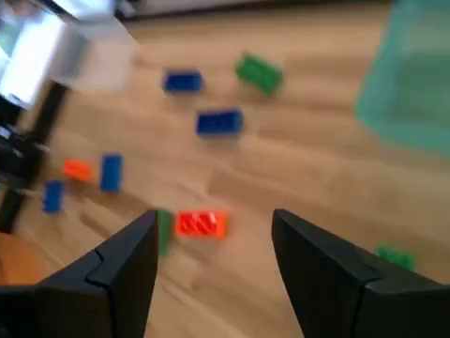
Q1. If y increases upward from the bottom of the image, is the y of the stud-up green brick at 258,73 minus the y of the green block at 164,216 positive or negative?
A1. Positive

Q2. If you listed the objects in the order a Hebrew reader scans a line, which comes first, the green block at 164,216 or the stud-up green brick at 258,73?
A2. The stud-up green brick

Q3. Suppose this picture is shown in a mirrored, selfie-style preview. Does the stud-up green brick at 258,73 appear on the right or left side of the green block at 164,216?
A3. Left

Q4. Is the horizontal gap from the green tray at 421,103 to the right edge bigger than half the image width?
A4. No

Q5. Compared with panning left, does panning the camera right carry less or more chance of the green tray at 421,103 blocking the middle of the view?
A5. More

